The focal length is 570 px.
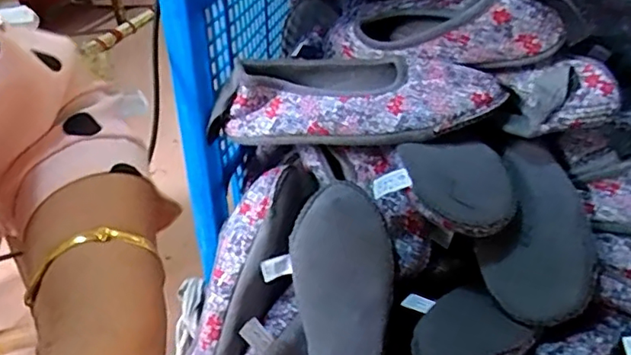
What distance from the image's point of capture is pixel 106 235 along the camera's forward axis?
221 millimetres

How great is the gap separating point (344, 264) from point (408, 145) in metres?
0.12

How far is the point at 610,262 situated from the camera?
465mm

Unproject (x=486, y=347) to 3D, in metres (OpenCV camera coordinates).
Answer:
(0.129, 0.127, 0.426)

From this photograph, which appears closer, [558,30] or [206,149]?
[558,30]

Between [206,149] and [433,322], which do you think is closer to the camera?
[433,322]

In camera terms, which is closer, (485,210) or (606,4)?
(485,210)

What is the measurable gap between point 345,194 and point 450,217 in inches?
4.26

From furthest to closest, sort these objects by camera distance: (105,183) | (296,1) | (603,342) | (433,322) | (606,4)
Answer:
(296,1), (606,4), (433,322), (603,342), (105,183)

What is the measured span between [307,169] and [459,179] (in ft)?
0.59

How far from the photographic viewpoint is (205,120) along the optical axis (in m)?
0.53

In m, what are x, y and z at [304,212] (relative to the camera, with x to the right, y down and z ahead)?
(-0.010, 0.032, 0.515)

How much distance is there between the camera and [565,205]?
0.47 m

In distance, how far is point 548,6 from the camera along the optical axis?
42.7 centimetres

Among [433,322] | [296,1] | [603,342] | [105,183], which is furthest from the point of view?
[296,1]

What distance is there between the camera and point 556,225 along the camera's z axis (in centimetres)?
46.2

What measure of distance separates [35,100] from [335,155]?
334 mm

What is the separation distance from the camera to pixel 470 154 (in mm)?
476

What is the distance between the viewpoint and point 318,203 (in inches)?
20.08

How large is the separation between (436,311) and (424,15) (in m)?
0.26

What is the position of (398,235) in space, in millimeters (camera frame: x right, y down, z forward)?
(75, 53, 511)

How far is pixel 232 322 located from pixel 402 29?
1.032 ft

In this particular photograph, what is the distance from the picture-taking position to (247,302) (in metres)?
0.51
